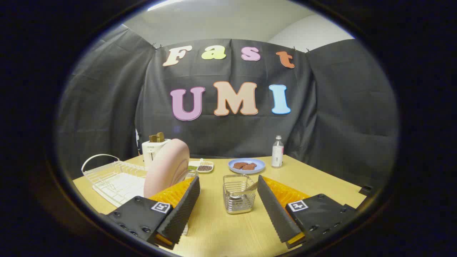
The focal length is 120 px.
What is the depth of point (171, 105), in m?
0.885
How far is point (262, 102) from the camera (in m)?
0.963
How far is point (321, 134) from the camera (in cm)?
88.8
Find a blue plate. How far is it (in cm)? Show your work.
Position in the image: (245, 160)
Edges: (228, 166), (265, 166)
Size in the image = 265 - 228 = 37 px
Physical size ≈ 20.4 cm
Depth = focal length × physical size / size in the image = 120 × 20.4 / 37 = 66.2 cm
